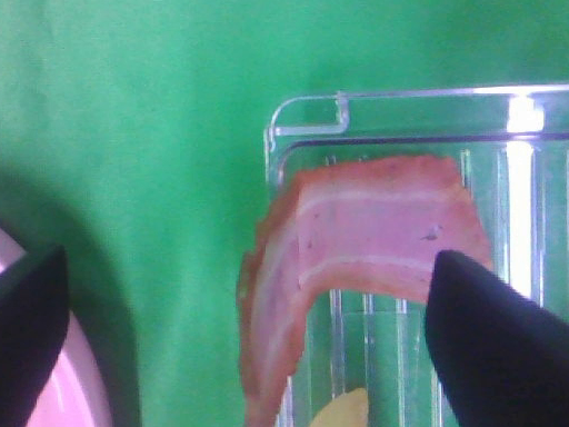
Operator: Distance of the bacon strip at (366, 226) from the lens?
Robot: 0.186 m
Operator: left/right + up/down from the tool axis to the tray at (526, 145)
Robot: 0.093 m right and 0.006 m up
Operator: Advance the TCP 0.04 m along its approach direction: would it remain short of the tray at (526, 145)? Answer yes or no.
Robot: yes
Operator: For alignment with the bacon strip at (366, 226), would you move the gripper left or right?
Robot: right
